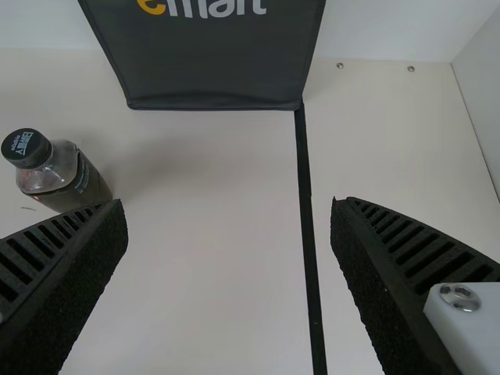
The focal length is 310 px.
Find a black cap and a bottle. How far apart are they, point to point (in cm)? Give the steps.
Black cap: at (26, 148), depth ≈ 29.8 cm
Bottle: at (55, 173), depth ≈ 32.6 cm
Difference across the image ≈ 2.5 cm
Depth difference = 32.6 - 29.8 = 2.8 cm
Straight-line distance = √(difference across the image² + depth difference²) = √(2.5² + 2.8²) = 3.8 cm
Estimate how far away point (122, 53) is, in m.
0.420
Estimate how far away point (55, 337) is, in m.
0.071
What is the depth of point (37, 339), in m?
0.064
